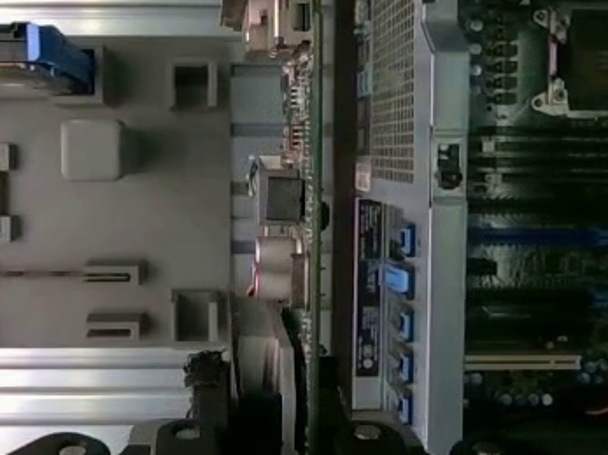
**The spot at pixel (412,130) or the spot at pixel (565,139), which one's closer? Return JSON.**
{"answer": "spot at pixel (412,130)"}

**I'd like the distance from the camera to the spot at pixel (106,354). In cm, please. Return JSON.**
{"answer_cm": 46.9}

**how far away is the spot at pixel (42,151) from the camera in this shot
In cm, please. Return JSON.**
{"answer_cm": 44.3}

